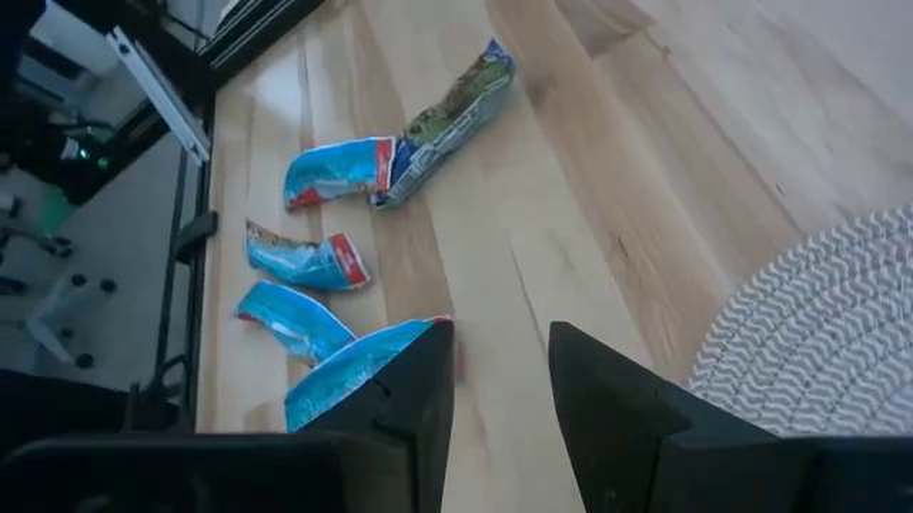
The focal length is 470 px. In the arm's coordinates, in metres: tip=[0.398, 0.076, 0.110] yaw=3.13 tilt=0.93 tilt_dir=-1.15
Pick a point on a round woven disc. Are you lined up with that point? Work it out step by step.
Round woven disc: pixel (803, 368)
Going straight down, the gripper lands at: (616, 407)
Error right in the picture ≈ 0.070 m
Error up in the picture ≈ 0.008 m
Picture right, in the arm's axes = (cos(yaw), sin(yaw)) = (cos(3.13), sin(3.13)) = (-1.000, 0.012)
Picture up, in the arm's axes = (-sin(yaw), cos(yaw)) = (-0.012, -1.000)
Move = error right × picture right + error up × picture up = 0.070 × (-1.000, 0.012) + 0.008 × (-0.012, -1.000) = (-0.070, -0.007) m
Target = tip + move = (0.398, 0.076) + (-0.070, -0.007) = (0.328, 0.069) m
Distance to move = √((-0.070)² + (-0.007)²) = 0.070 m
Lined up (within 0.02 m)? 0.070 ≥ 0.02, so no
